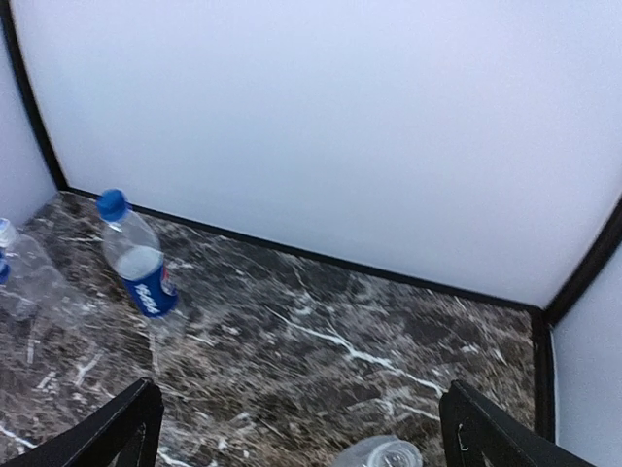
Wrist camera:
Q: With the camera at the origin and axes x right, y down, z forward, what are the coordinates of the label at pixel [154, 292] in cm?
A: -17.6, 6.9, 36.6
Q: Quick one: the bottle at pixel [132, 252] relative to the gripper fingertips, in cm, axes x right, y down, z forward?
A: -18.0, -3.3, 22.9
